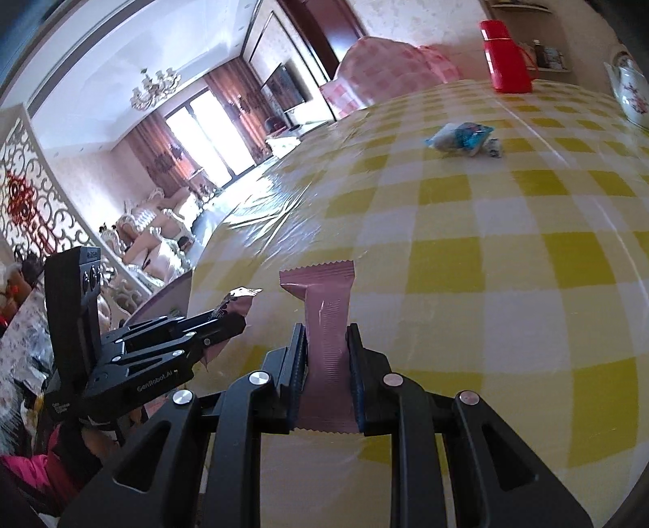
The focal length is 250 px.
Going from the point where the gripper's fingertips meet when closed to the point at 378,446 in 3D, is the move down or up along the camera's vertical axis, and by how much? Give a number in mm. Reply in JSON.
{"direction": "down", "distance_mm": 56}

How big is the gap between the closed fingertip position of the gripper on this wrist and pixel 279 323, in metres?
0.087

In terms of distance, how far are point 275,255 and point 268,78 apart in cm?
442.7

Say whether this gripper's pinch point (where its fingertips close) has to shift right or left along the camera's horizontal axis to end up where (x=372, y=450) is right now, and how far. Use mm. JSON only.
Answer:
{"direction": "right", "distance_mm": 23}

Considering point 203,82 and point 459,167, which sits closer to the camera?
point 459,167

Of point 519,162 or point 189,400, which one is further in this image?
point 519,162

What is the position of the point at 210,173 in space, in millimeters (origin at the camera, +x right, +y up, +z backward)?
(-2367, 1961, -4458)

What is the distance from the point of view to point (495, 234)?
0.167 metres

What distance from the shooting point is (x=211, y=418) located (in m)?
0.061

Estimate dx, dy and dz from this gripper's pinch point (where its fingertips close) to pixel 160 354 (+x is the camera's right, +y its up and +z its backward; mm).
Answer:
(-112, -21, -5)

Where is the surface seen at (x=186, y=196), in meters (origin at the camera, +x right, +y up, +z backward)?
(-2.638, 1.381, -4.050)

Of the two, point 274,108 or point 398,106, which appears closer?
point 398,106

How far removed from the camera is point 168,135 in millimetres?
3674

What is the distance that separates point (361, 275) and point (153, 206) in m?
4.866

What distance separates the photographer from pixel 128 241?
2.759 m

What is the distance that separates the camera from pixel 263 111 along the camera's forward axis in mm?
4252

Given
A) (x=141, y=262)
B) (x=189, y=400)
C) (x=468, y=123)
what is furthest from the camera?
(x=141, y=262)

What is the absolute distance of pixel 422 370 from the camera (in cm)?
12.7

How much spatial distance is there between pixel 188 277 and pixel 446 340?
0.460 meters

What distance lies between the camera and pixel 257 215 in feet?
1.353

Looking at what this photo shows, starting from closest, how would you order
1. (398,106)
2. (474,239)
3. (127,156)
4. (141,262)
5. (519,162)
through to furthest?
(474,239) → (519,162) → (398,106) → (141,262) → (127,156)

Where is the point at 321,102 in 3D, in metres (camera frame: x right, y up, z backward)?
(-0.062, 2.108, -2.661)

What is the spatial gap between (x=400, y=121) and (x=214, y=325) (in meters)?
0.577

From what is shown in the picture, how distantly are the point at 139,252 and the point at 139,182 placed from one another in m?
2.637

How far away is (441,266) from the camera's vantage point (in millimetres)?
173

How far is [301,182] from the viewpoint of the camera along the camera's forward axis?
436mm

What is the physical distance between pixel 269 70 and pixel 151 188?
318.0 centimetres
